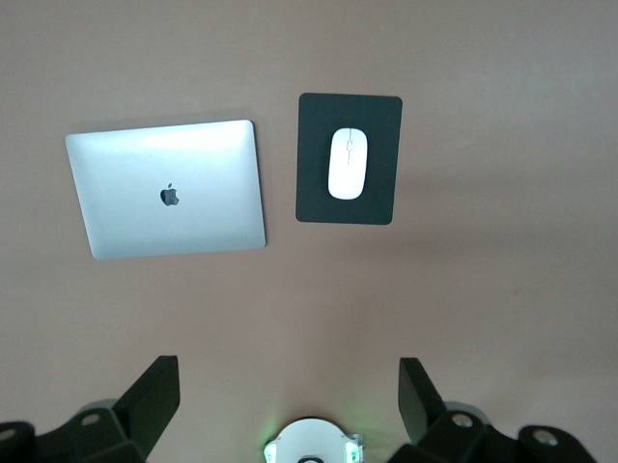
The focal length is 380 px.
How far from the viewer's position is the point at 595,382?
2.385ft

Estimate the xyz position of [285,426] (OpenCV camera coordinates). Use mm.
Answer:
(-54, 384, 746)

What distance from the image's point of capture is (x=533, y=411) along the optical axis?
0.743 metres

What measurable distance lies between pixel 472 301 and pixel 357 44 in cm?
48.3

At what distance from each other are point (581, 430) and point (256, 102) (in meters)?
0.895

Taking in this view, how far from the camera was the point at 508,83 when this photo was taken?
1.934 feet

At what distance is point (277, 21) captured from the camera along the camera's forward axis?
56.5 cm

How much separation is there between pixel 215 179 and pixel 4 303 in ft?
1.509

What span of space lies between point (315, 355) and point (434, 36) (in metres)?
0.580

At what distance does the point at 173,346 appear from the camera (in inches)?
27.58

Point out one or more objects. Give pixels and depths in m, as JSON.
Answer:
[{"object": "mouse", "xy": [348, 164], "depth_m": 0.596}]

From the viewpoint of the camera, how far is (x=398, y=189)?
630mm

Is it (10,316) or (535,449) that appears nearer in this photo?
(535,449)

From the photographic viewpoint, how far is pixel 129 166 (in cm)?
61.0

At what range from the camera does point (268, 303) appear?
680mm

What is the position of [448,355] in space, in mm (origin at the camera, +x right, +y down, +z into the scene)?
(260, 228, 709)

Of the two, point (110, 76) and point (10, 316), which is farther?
point (10, 316)
